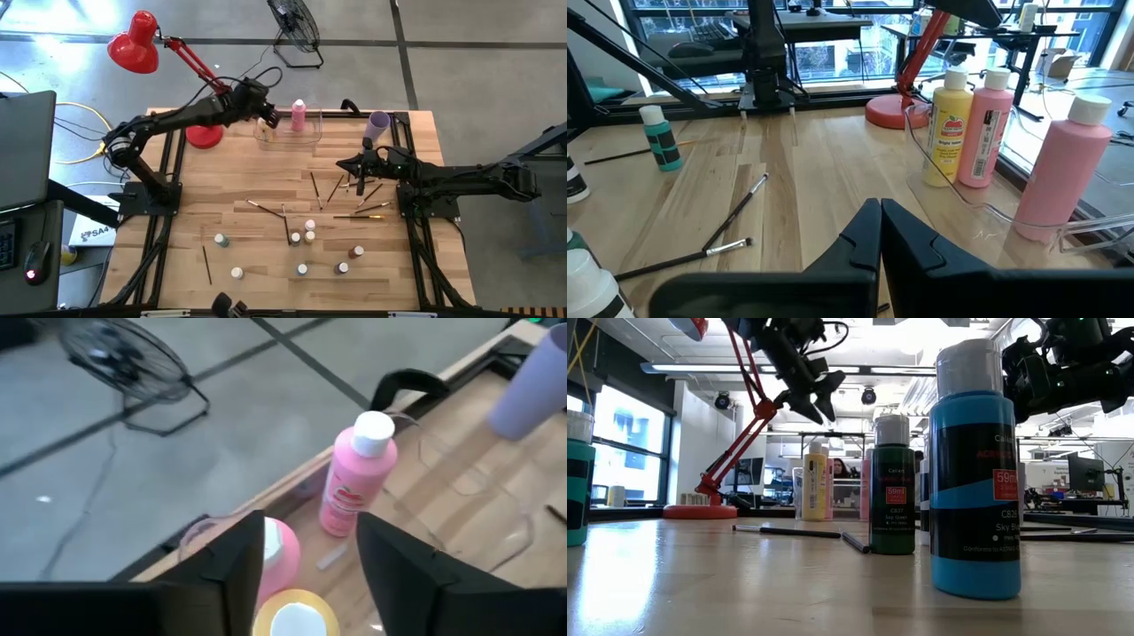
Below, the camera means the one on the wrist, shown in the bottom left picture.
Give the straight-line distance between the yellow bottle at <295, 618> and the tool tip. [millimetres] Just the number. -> 56
